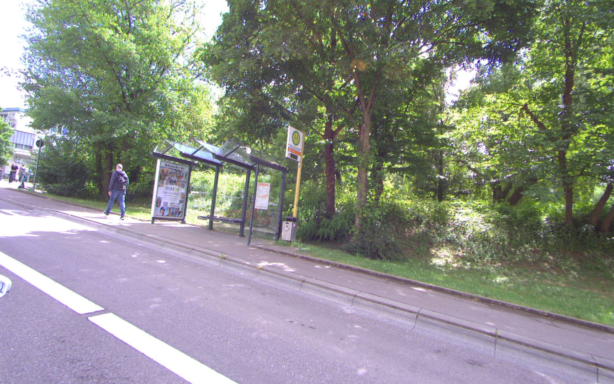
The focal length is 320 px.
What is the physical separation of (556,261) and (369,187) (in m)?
6.09

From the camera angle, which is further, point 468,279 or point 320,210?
point 320,210

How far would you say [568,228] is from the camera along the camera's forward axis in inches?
430

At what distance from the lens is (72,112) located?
42.9 ft

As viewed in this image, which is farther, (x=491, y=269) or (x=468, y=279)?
(x=491, y=269)

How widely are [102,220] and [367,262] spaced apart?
8263 mm

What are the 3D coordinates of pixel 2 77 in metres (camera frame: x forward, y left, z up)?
(13.29, 12.58, 4.54)

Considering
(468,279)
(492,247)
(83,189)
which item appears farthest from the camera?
(83,189)

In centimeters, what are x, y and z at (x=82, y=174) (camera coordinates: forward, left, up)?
(1883, 1326, 100)

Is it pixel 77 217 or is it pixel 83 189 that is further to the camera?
pixel 83 189

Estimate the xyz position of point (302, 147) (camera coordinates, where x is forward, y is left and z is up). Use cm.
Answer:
(1001, 14, 133)

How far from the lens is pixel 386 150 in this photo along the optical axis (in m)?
12.2

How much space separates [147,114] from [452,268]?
48.3ft

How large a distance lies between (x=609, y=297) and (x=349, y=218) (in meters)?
7.69

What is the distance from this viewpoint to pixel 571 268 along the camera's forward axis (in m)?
9.22

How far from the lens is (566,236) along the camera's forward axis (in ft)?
35.2

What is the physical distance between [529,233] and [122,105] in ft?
61.7

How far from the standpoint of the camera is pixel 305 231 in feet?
38.6

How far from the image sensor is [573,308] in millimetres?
5825

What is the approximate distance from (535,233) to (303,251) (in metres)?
8.86

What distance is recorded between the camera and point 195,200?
60.7ft

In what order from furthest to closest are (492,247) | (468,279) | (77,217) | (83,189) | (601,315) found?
(83,189) > (492,247) > (77,217) > (468,279) > (601,315)

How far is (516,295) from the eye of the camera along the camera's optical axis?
6395 millimetres
